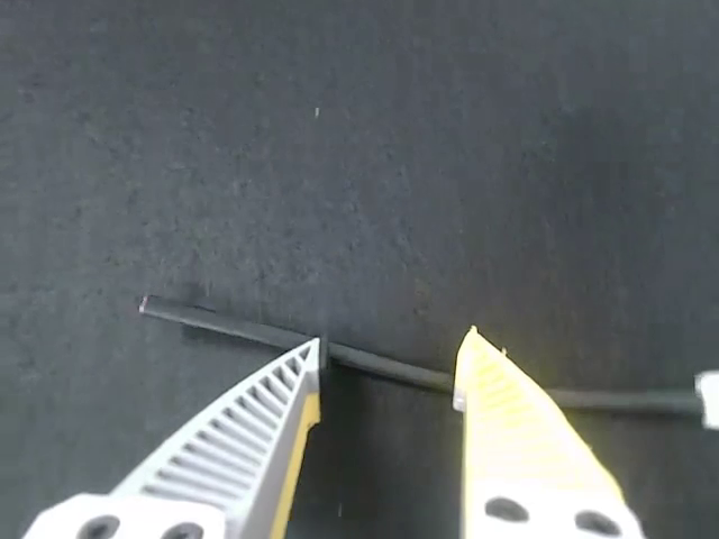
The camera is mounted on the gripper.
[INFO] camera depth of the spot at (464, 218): 15 cm
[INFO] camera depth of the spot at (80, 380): 14 cm
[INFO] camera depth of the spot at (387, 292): 15 cm
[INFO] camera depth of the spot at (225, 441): 9 cm
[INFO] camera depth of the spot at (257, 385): 10 cm
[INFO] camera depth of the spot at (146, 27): 17 cm
